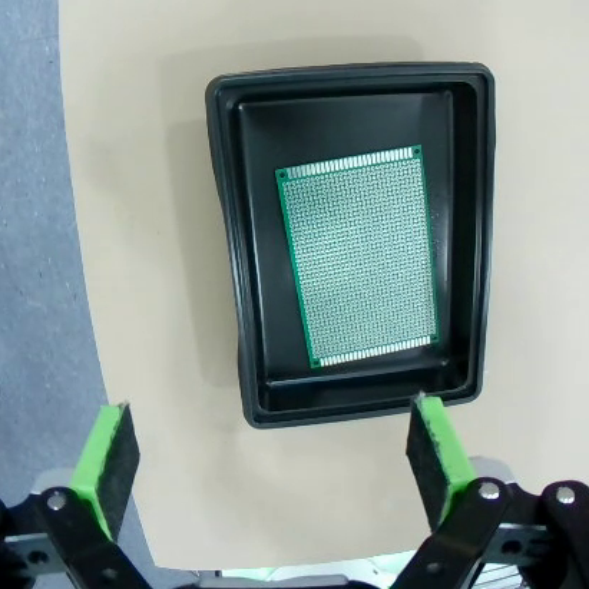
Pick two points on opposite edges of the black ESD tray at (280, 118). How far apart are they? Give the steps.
Real span ≈ 13.3 cm
Edges: (229, 252), (490, 229)
Span in the image = √((490 - 229)² + (252 - 229)²) = 262 px
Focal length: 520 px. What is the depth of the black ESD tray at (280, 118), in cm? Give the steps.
Depth = focal length · real span / span in the image = 520 · 13.3 / 262 = 26.4 cm
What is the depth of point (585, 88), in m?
0.262
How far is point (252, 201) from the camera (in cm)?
27.0
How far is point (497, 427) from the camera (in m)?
0.329
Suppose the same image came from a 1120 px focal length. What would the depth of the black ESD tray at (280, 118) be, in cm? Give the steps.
Depth = focal length · real span / span in the image = 1120 · 13.3 / 262 = 56.9 cm
